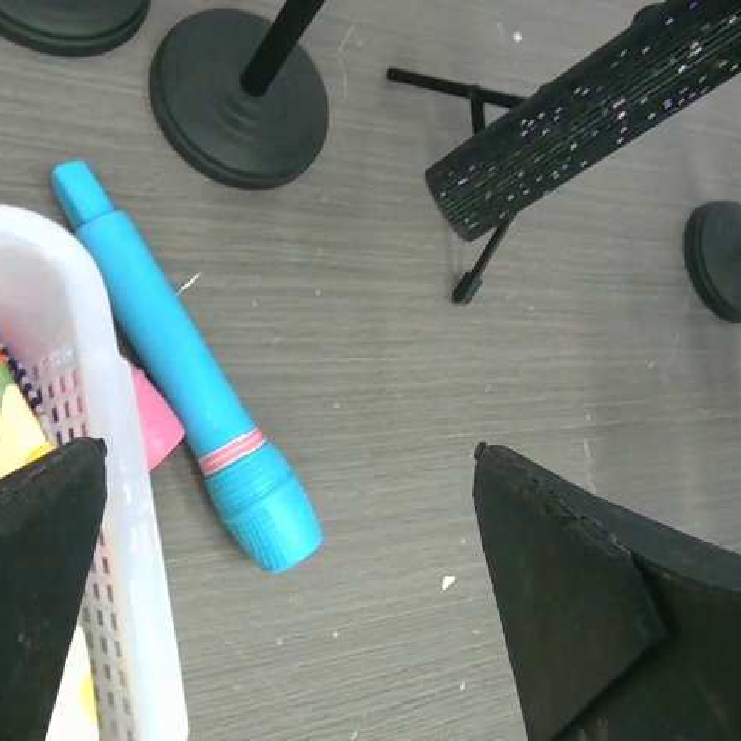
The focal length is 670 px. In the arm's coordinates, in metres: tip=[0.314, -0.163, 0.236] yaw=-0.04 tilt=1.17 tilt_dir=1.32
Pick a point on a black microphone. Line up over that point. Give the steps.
Black microphone: at (692, 42)
Where the gripper would land: (110, 504)
Gap right in the picture ≈ 0.155 m
Gap up in the picture ≈ 0.156 m
Picture right, in the arm's axes = (cos(yaw), sin(yaw)) = (cos(-0.04), sin(-0.04)) = (0.999, -0.040)
Picture up, in the arm's axes = (-sin(yaw), cos(yaw)) = (0.040, 0.999)
Move = gap right · picture right + gap up · picture up = 0.155 · (0.999, -0.040) + 0.156 · (0.040, 0.999) = (0.161, 0.150) m
Goal = tip + move = (0.314, -0.163) + (0.161, 0.150) = (0.475, -0.013) m
Distance to move = √(0.161² + 0.150²) = 0.220 m
Already lined up (within 0.02 m)? 0.220 ≥ 0.02, so no
